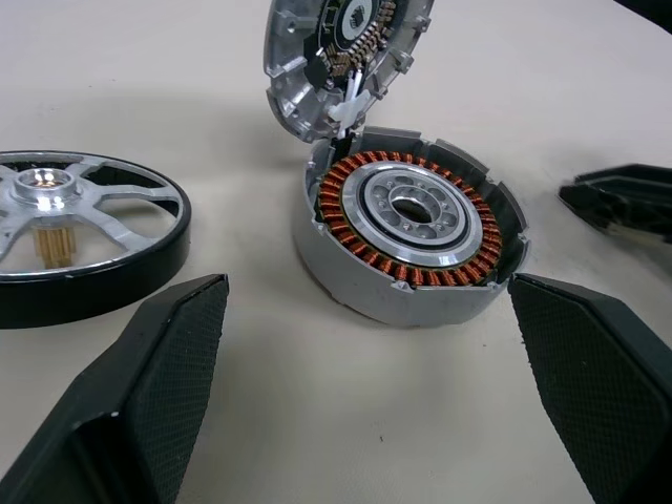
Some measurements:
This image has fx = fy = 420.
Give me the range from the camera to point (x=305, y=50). Depth: 13.8 cm.
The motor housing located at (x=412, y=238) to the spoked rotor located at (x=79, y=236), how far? 11.8 cm or so.
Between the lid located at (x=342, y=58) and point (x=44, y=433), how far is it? Roughly 14.8 cm.
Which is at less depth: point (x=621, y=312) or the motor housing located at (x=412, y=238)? Point (x=621, y=312) is nearer.
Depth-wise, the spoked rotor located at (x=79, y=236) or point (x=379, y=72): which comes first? The spoked rotor located at (x=79, y=236) is closer to the camera.
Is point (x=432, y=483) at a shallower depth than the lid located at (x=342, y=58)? yes
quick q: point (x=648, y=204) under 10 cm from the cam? no
